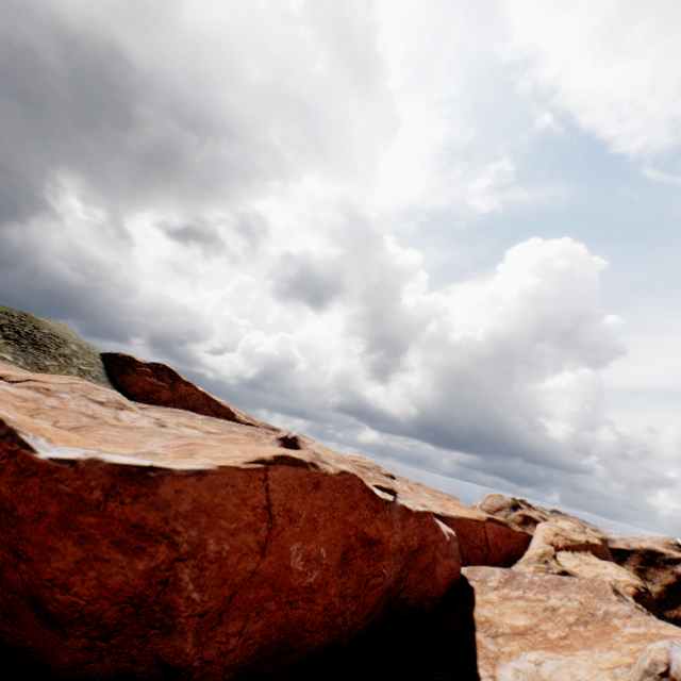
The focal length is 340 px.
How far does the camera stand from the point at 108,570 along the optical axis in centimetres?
994

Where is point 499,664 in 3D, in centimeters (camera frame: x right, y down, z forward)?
(767, 1563, 1642)

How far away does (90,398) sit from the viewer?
19781 millimetres

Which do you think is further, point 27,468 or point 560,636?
point 560,636

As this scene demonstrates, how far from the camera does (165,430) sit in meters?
19.7

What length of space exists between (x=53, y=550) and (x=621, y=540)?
5804 cm

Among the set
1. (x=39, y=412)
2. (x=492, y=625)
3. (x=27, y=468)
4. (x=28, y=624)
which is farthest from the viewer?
(x=492, y=625)

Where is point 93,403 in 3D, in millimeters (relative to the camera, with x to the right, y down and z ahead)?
(-14100, 3608, 19406)

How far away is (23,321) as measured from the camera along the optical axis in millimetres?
46719

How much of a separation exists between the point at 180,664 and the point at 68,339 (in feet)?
171

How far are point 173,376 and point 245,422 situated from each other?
14.3m

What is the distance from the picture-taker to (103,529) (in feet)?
32.3

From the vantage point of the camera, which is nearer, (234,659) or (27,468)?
(27,468)

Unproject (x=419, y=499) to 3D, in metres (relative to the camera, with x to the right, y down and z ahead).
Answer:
(9.76, 19.59, 41.94)

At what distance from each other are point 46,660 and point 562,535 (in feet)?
139

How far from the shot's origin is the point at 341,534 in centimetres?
1492

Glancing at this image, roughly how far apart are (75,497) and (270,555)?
6724 mm

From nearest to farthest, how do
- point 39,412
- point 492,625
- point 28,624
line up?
point 28,624, point 39,412, point 492,625

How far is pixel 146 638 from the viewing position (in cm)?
1084

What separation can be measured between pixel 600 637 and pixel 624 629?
1.28m

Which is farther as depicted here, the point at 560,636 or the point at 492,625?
the point at 492,625

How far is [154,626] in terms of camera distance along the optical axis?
35.2 ft

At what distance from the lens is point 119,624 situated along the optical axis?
34.7 ft
